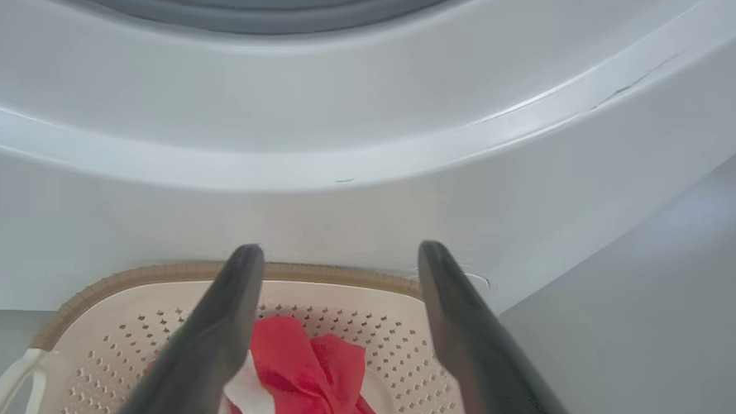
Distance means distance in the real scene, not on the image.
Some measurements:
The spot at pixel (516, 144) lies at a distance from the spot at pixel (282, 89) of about 13.1 centimetres.
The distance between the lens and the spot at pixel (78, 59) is 17.4 centimetres.
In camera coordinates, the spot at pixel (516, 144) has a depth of 23.1 centimetres.
